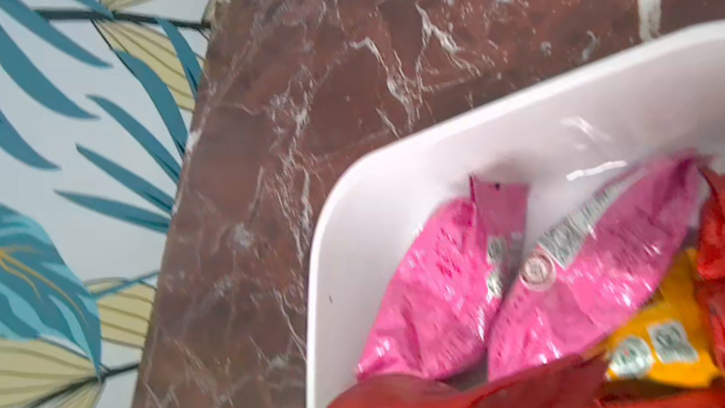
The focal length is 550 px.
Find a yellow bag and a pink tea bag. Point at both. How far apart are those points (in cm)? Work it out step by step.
Yellow bag: at (661, 348), depth ≈ 19.4 cm
Pink tea bag: at (596, 266), depth ≈ 21.4 cm
Offset in the image plane ≈ 3.0 cm
Depth offset = 21.4 - 19.4 = 2.0 cm
Distance = √(offset in the image plane² + depth offset²) = √(3.0² + 2.0²) = 3.6 cm
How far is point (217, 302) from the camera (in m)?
0.478
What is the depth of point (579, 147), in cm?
24.7
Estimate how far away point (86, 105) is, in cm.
56.5
